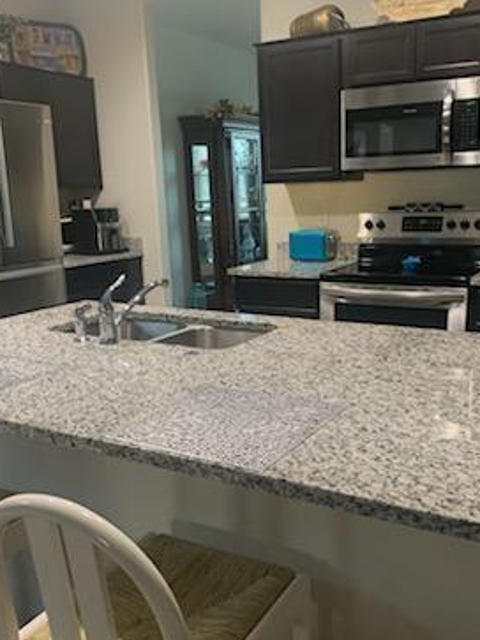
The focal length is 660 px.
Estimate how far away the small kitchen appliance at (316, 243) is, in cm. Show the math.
Opposite edges: (288, 245), (337, 245)
Physical size ≈ 28.8 cm
Size in pixels = 337 - 288 = 49 px
Depth = focal length * physical size / size in pixels = 660 * 28.8 / 49 = 387.9 cm
